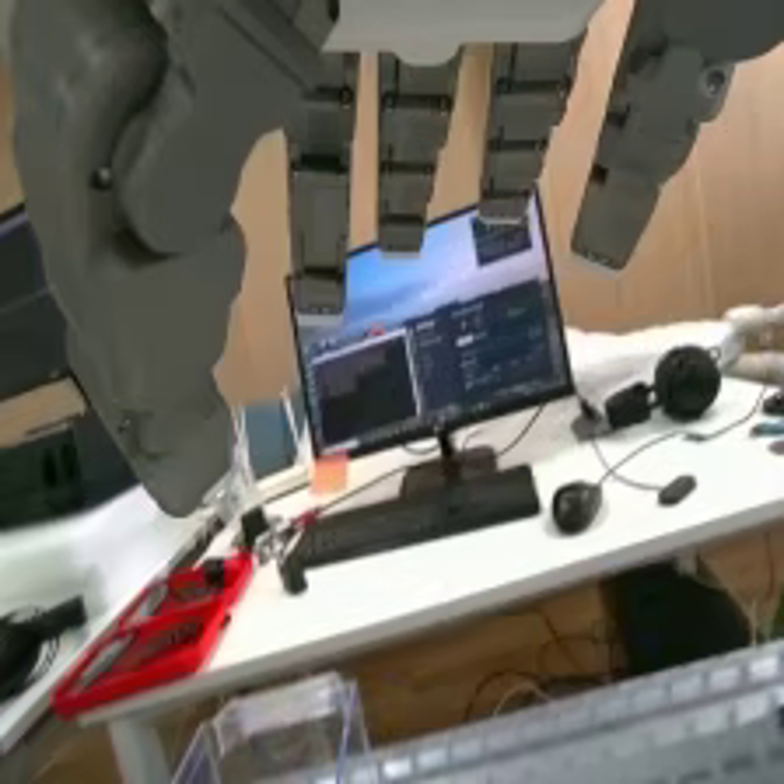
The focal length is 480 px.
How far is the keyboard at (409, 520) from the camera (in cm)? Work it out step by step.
Real size ≈ 42.4 cm
Edge pixels: (294, 549), (532, 490)
Size in pixels = √((532 − 294)² + (549 − 490)²) = 245 px
Depth = focal length × real size / size in pixels = 480 × 42.4 / 245 = 83.1 cm
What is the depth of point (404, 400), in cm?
98.0
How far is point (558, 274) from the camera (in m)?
2.361
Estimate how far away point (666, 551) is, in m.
0.600
